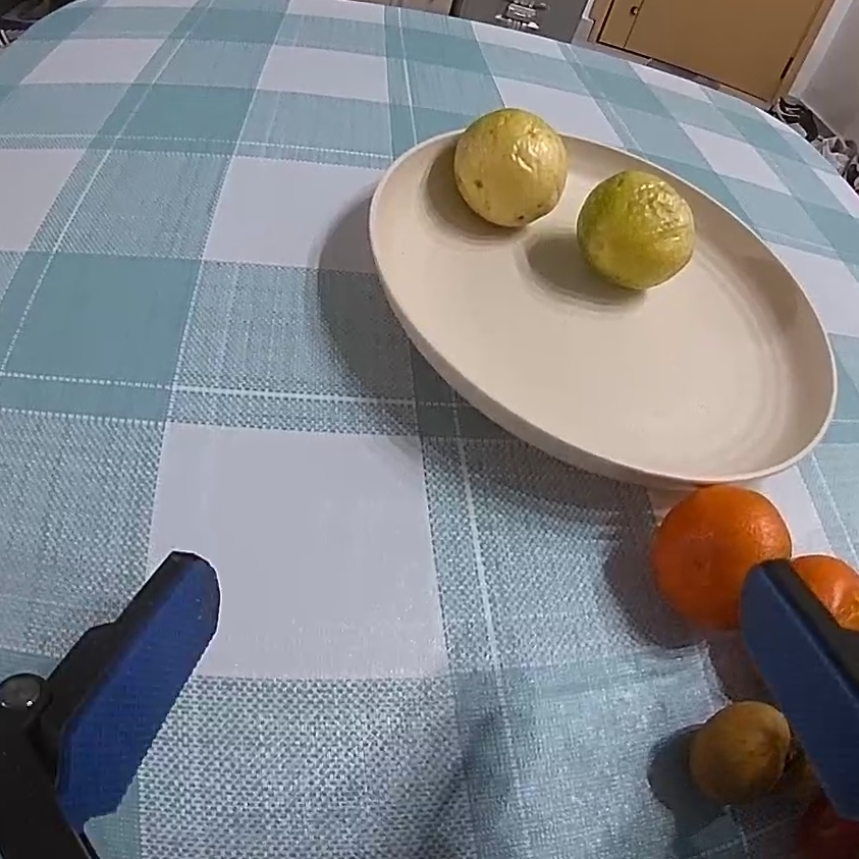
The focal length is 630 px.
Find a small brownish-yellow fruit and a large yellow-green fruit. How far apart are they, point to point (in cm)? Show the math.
Small brownish-yellow fruit: pixel (736, 753), depth: about 12.4 cm
Large yellow-green fruit: pixel (508, 155), depth: about 23.3 cm
Offset in the image plane: about 18.5 cm
Depth offset = 23.3 - 12.4 = 10.9 cm
Straight-line distance = sqrt(offset in the image plane^2 + depth offset^2) = sqrt(18.5^2 + 10.9^2) = 21.5 cm
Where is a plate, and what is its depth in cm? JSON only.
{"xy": [707, 376], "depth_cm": 24.0}
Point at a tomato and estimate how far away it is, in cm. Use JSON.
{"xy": [831, 841], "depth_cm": 11.7}
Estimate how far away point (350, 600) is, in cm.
15.0
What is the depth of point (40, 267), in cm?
18.7
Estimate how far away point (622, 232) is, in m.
0.227
